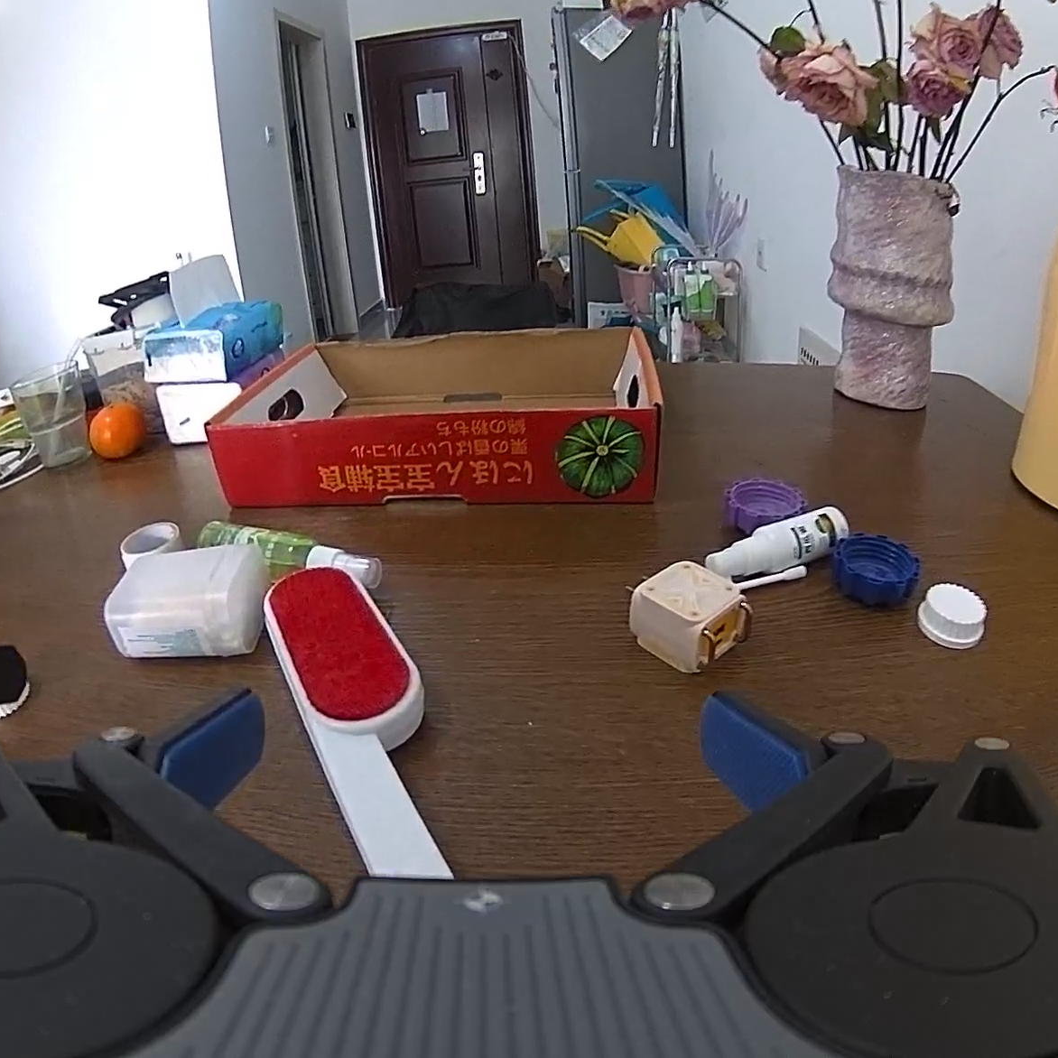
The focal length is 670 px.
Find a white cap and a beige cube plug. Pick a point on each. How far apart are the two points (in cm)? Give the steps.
White cap: pixel (951, 616), depth ≈ 29.2 cm
Beige cube plug: pixel (691, 616), depth ≈ 29.4 cm
Gap in the image plane ≈ 15.4 cm
Depth gap = 29.4 - 29.2 = 0.2 cm
Total distance = sqrt(gap in the image plane^2 + depth gap^2) = sqrt(15.4^2 + 0.2^2) = 15.4 cm
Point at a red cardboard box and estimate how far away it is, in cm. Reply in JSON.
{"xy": [545, 416], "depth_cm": 42.4}
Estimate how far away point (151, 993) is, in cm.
3.9
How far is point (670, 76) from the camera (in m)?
2.417
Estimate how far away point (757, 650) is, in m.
0.314
